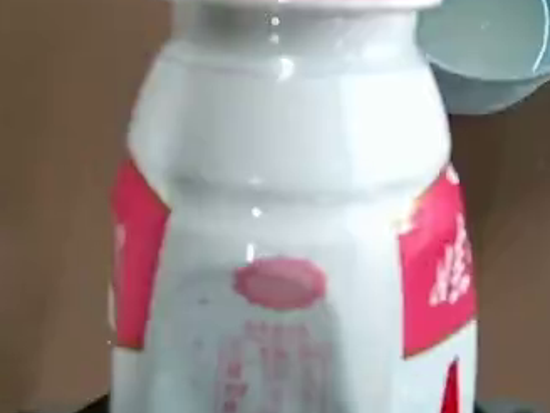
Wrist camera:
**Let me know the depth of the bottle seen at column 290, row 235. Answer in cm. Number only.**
7.7

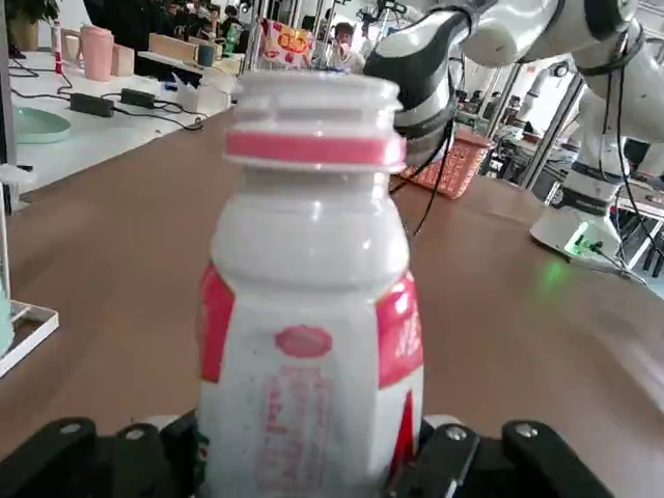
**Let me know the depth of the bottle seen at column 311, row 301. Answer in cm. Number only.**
7.6

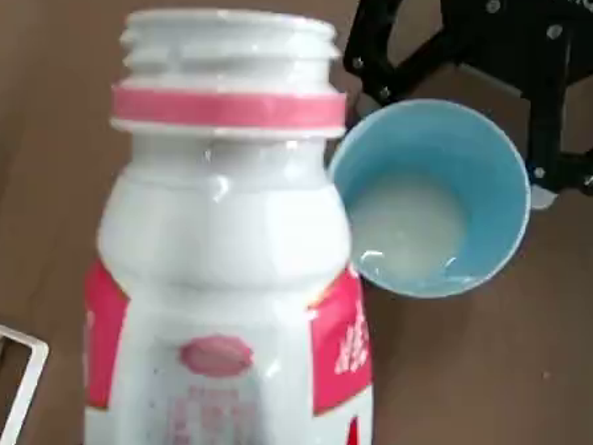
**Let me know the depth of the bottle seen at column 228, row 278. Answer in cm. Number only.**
7.4

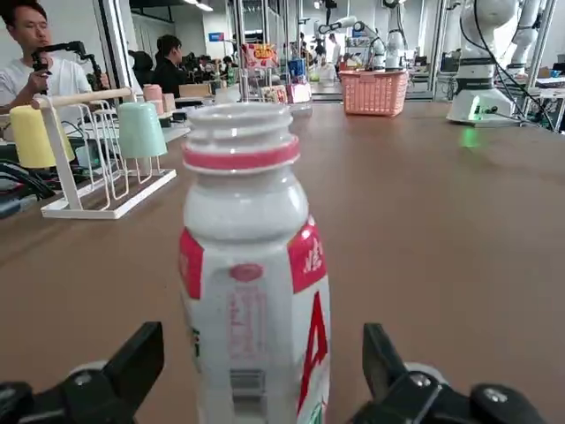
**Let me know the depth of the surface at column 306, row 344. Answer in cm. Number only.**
12.6

